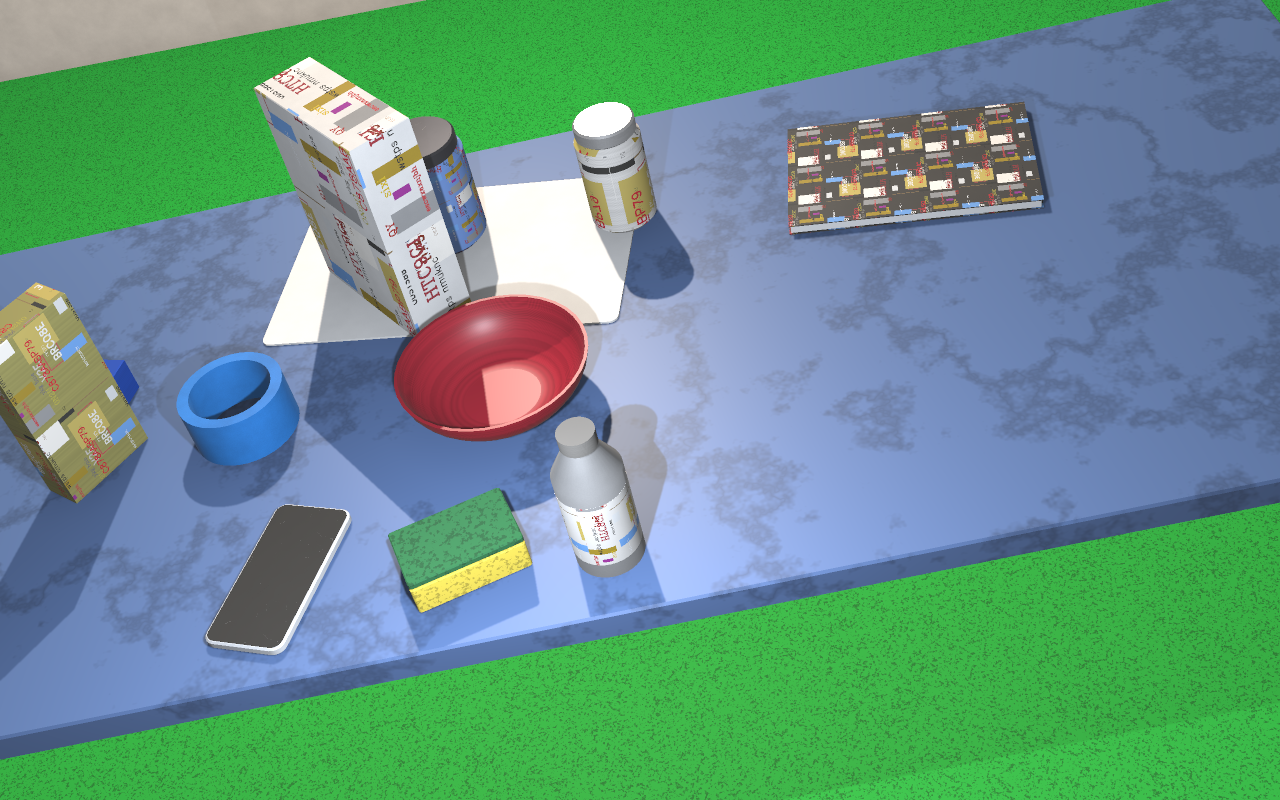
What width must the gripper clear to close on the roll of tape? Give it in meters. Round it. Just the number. 0.1
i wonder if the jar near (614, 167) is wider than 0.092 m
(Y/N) N
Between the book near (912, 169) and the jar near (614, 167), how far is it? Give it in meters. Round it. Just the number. 0.3
